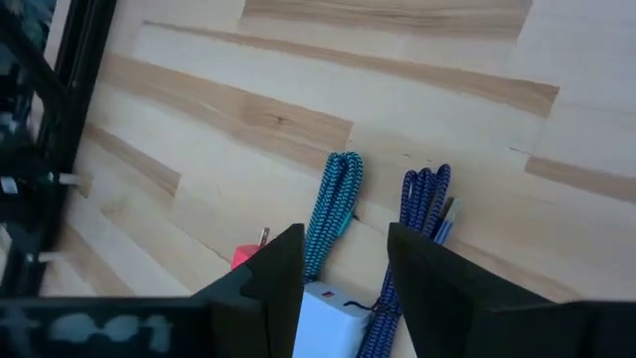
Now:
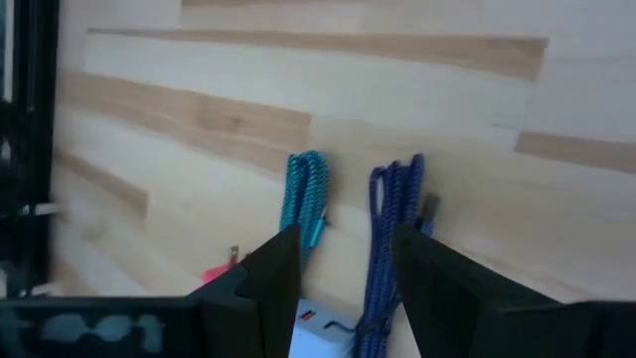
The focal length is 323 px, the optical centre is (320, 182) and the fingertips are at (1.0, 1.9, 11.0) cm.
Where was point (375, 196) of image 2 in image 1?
[406, 194]
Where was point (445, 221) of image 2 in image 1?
[461, 223]
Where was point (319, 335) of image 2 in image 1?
[340, 309]
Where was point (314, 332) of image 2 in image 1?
[335, 307]
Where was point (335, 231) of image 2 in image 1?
[360, 224]
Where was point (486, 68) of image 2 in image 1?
[507, 103]
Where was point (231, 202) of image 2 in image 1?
[264, 190]
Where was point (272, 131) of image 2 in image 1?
[314, 132]
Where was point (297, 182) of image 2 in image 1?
[335, 177]
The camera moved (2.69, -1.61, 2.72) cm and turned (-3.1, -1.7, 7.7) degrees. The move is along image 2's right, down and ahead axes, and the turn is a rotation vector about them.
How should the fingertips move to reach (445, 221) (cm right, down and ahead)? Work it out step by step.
Same point in image 1: (461, 223)
Lens distortion: small
Without the rotation = (461, 223) rotated by (3.1, 1.7, -7.7) degrees = (475, 186)
Disparity in y = 186 − 221 = -35 px
Pixels from centre = 186 − 182 = 4 px
Depth = (focal length × move down − pixels from centre × move ahead) ÷ disparity = (323 × (-1.61) − 4 × 2.72) ÷ (-35) = (-520.03 − 10.88) ÷ (-35) = -530.91 ÷ (-35) = 15.2 cm
Right of the camera = (x − centre x) × depth ÷ focal length = (445 − 320) × 15.2 ÷ 323 = 5.9 cm
Down from the camera = (y − centre y) × depth ÷ focal length = (221 − 182) × 15.2 ÷ 323 = 1.8 cm
Offset = (right, down, depth) − fingertips = (5.9, 1.8, 15.2) − (1.0, 1.9, 11.0) = (4.9, -0.1, 4.2) cm
If I closed now, would that point be between the fingertips? no
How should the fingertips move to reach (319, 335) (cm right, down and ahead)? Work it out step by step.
Same point in image 1: (340, 309)
Lens distortion: small
Without the rotation = (340, 309) rotated by (3.1, 1.7, -7.7) degrees = (365, 285)
Disparity in y = 285 − 335 = -50 px
Pixels from centre = 285 − 182 = 103 px
Depth = (focal length × move down − pixels from centre × move ahead) ÷ disparity = (323 × (-1.61) − 103 × 2.72) ÷ (-50) = (-520.03 − 280.16) ÷ (-50) = -800.19 ÷ (-50) = 16.0 cm
Right of the camera = (x − centre x) × depth ÷ focal length = (319 − 320) × 16.0 ÷ 323 = 0.0 cm
Down from the camera = (y − centre y) × depth ÷ focal length = (335 − 182) × 16.0 ÷ 323 = 7.6 cm
Offset = (right, down, depth) − fingertips = (0.0, 7.6, 16.0) − (1.0, 1.9, 11.0) = (-1.0, 5.7, 5.0) cm
If I closed now, would that point be between the fingertips? no
